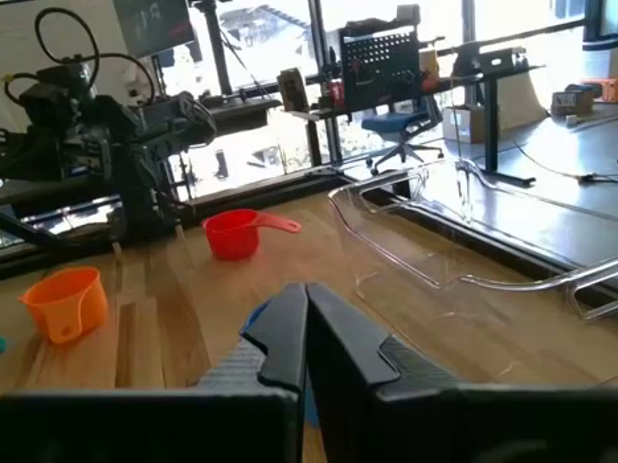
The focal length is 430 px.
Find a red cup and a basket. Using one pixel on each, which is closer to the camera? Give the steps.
Red cup: at (230, 226), depth ≈ 64.2 cm
Basket: at (564, 328), depth ≈ 35.0 cm
Depths: 35.0 < 64.2
Closer: basket
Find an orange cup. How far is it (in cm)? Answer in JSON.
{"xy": [64, 299], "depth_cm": 45.7}
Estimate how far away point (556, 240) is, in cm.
223.3
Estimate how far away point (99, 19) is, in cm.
293.3
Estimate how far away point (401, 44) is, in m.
2.39
